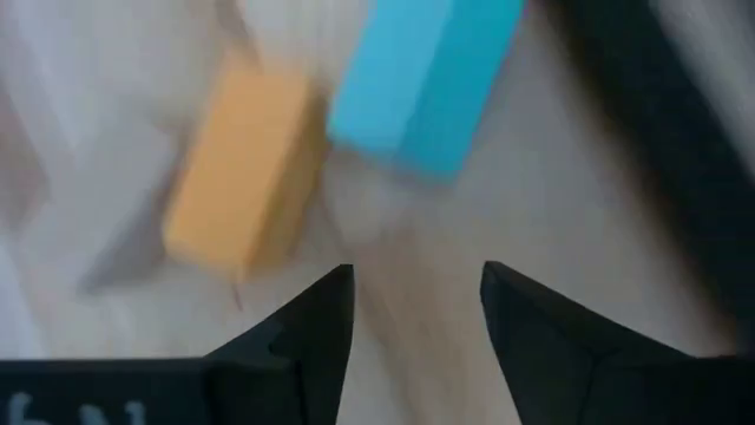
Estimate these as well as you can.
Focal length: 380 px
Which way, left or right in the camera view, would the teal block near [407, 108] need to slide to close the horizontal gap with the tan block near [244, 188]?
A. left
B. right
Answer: A.
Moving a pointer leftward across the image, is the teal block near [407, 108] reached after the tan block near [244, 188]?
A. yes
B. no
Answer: B.
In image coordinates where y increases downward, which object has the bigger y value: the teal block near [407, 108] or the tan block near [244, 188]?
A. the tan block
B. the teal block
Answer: A.
